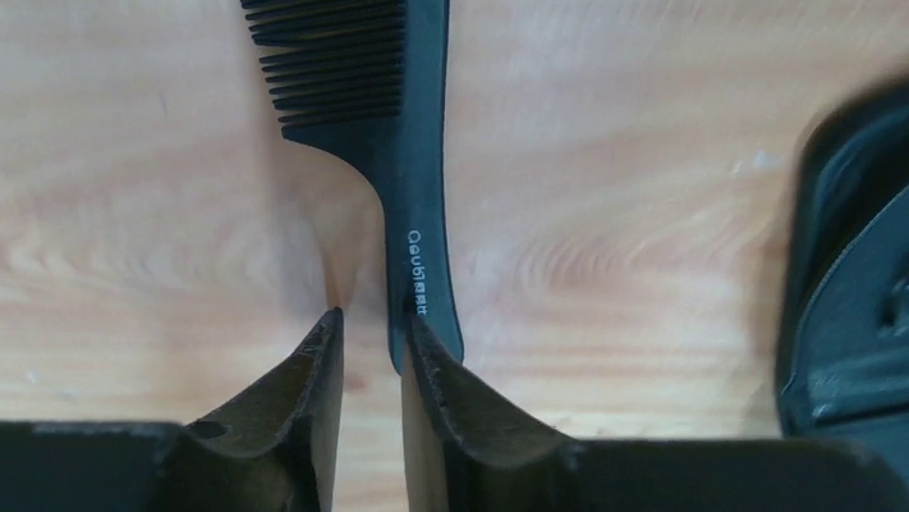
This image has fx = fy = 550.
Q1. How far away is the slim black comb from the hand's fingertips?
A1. 82 mm

